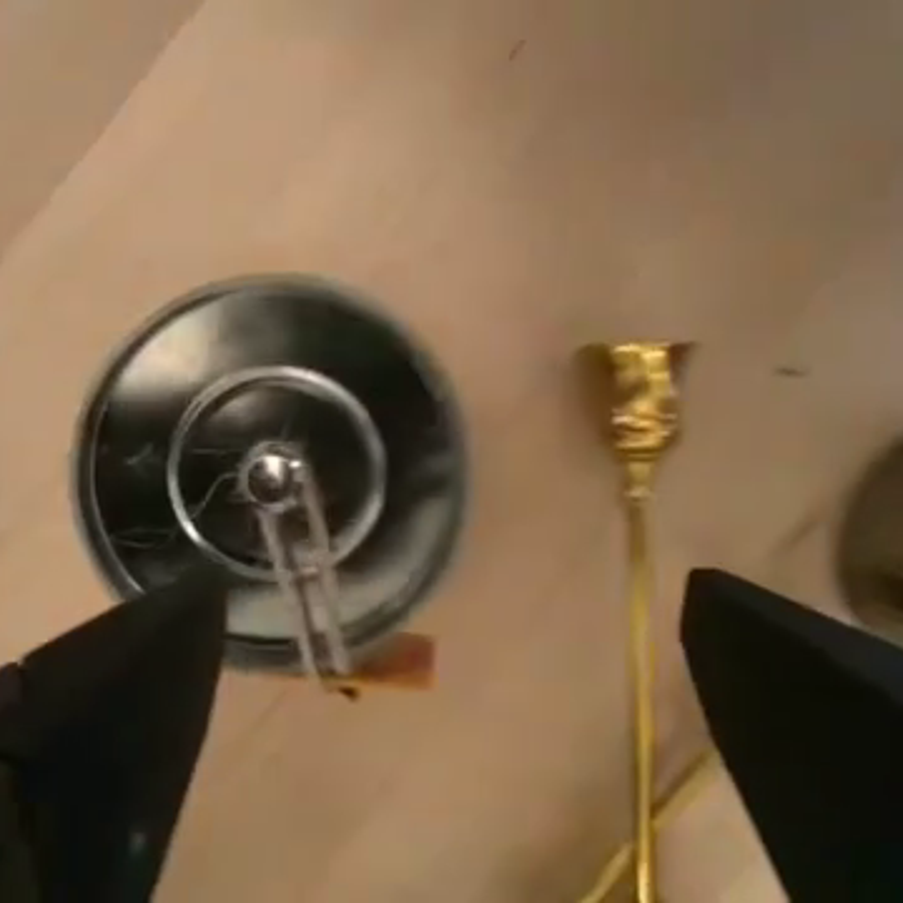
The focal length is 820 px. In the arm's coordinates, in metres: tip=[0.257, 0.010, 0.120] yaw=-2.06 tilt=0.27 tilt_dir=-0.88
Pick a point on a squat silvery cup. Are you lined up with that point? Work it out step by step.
Squat silvery cup: at (274, 477)
Spot straight below the gripper: (403, 533)
Offset right in the picture ~ -0.024 m
Offset up in the picture ~ 0.012 m
Picture right, in the arm's axes = (cos(yaw), sin(yaw)) = (cos(-2.06), sin(-2.06)) = (-0.470, -0.883)
Picture up, in the arm's axes = (-sin(yaw), cos(yaw)) = (0.883, -0.470)
Move = offset right * picture right + offset up * picture up = -0.024 * (-0.470, -0.883) + 0.012 * (0.883, -0.470) = (0.022, 0.016) m
New position = tip + move = (0.257, 0.010) + (0.022, 0.016) = (0.279, 0.026) m
Length of the move = sqrt(0.022**2 + 0.016**2) = 0.027 m
Lined up (within 0.02 m)? 0.027 >= 0.02, so no
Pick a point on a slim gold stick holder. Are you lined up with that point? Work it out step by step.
Slim gold stick holder: at (635, 578)
Spot straight below the gripper: (403, 533)
Offset right in the picture ~ 0.082 m
Offset up in the picture ~ -0.031 m
Picture right, in the arm's axes = (cos(yaw), sin(yaw)) = (cos(-2.06), sin(-2.06)) = (-0.470, -0.883)
Picture up, in the arm's axes = (-sin(yaw), cos(yaw)) = (0.883, -0.470)
Move = offset right * picture right + offset up * picture up = 0.082 * (-0.470, -0.883) + (-0.031) * (0.883, -0.470) = (-0.066, -0.058) m
New position = tip + move = (0.257, 0.010) + (-0.066, -0.058) = (0.191, -0.048) m
Length of the move = sqrt((-0.066)**2 + (-0.058)**2) = 0.088 m
Lined up (within 0.02 m)? 0.088 >= 0.02, so no
